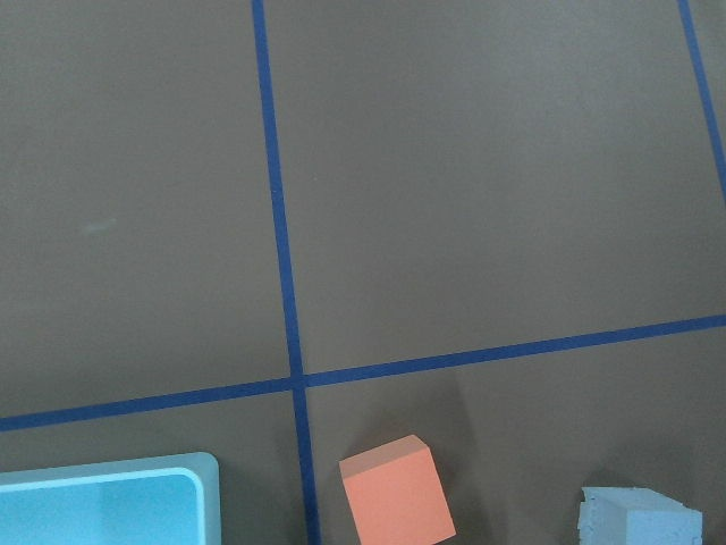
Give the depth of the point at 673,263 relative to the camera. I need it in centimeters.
47 centimeters
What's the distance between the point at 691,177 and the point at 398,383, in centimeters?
33 centimeters
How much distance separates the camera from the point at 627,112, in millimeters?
482 millimeters
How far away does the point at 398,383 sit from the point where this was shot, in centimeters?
43 centimeters
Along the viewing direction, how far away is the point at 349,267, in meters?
0.44 meters
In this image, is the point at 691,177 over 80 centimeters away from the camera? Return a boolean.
false
